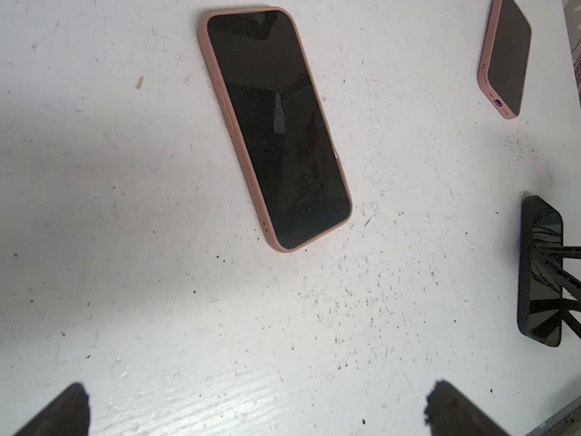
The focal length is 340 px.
[request] please estimate depth for the spot at pixel (x=281, y=17)
Use millimetres. Number only.
[reply] 235
[request] Tell me the distance between the camera and the spot at pixel (x=247, y=390). Use millimetres. Number only.
[reply] 208
[request] which one closer to camera, the spot at pixel (x=345, y=33) or the spot at pixel (x=171, y=191)?
[reply] spot at pixel (x=171, y=191)
[request] quick q: the spot at pixel (x=3, y=177) under 70 mm from the cam?
[reply] No.
[request] I'd like the distance from the camera to the spot at pixel (x=41, y=246). Use millimetres. Number only.
[reply] 152
